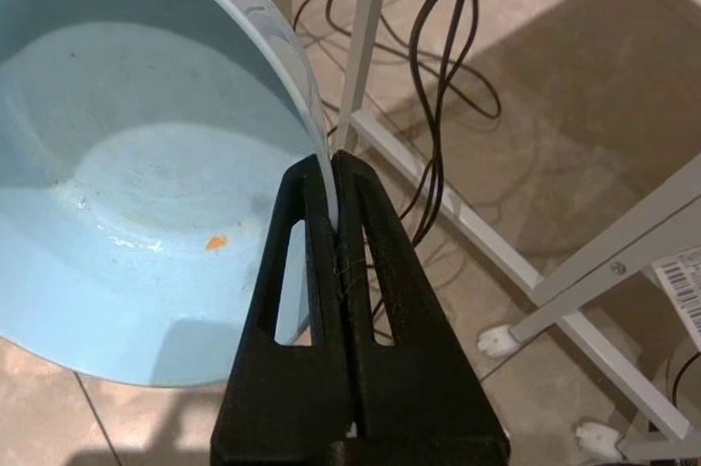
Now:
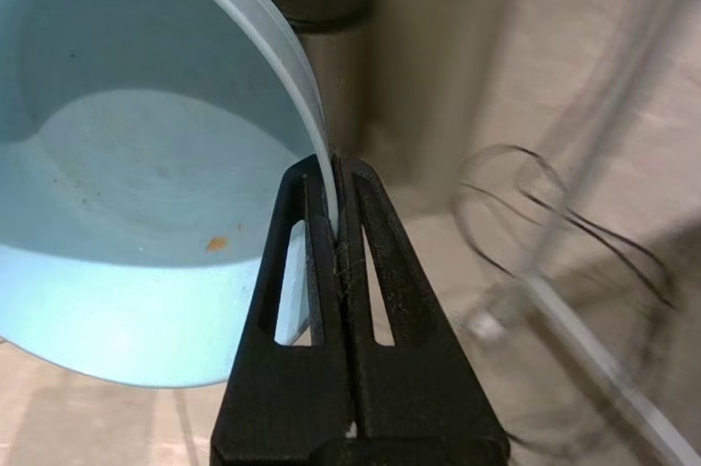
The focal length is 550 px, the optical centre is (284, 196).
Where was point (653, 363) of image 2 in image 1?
[480, 170]
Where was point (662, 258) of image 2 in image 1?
[485, 73]
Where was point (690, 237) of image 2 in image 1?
[510, 50]
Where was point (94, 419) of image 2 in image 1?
out of view
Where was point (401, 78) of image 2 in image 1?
out of view
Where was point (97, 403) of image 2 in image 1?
out of view
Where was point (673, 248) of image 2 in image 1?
[495, 63]
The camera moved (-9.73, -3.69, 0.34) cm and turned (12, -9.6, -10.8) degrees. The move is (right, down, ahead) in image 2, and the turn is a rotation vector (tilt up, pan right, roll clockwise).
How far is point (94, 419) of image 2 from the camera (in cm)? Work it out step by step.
Match in image 1: out of view, so can't triangulate
Estimated depth ≈ 76.7 cm
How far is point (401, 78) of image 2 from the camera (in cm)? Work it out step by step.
Match in image 1: out of view, so can't triangulate
Estimated depth ≈ 94.6 cm
